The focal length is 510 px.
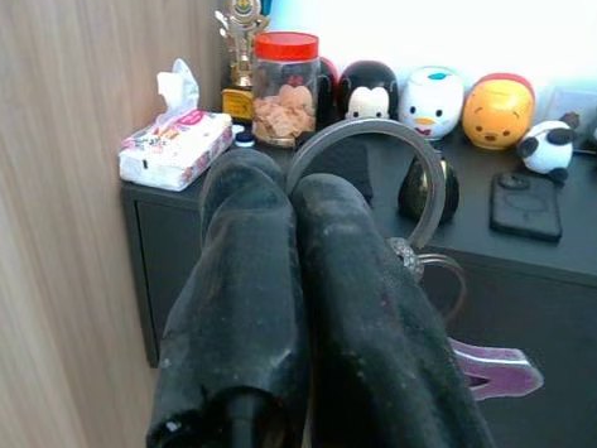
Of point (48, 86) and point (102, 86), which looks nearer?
point (48, 86)

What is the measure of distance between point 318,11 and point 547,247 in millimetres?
558

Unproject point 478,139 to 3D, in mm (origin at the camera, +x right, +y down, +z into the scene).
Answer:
(283, -133, 828)

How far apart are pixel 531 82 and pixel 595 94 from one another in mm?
96

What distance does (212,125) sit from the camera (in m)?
0.741

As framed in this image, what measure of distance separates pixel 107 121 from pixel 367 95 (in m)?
0.412

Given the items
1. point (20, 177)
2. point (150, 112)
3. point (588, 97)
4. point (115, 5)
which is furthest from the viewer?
point (588, 97)

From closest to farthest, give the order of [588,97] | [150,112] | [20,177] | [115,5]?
[20,177], [115,5], [150,112], [588,97]

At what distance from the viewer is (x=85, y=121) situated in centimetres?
60.0

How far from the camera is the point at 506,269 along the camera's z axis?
581mm

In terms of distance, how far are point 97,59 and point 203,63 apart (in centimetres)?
28.0

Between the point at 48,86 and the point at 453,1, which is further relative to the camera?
the point at 453,1

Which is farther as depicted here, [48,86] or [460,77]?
[460,77]

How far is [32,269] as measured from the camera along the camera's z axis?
559mm

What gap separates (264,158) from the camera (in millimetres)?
101

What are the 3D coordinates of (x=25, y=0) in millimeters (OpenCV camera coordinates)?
(-270, -221, 486)

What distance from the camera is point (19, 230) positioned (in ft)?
1.748

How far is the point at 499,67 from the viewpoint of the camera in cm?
87.2

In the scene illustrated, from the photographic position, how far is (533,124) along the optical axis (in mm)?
880

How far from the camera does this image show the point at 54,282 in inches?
23.48

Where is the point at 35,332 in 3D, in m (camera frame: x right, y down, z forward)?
(-0.325, 0.134, 0.610)

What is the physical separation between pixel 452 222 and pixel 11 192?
498 mm

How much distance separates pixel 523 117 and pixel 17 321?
2.512 ft
